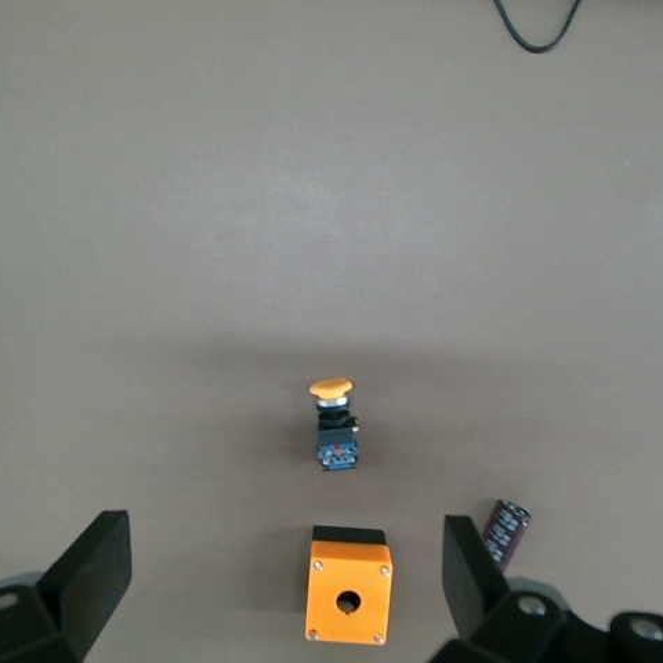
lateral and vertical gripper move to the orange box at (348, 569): 3.3 cm right, 18.0 cm down
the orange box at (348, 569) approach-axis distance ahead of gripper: 28.1 cm
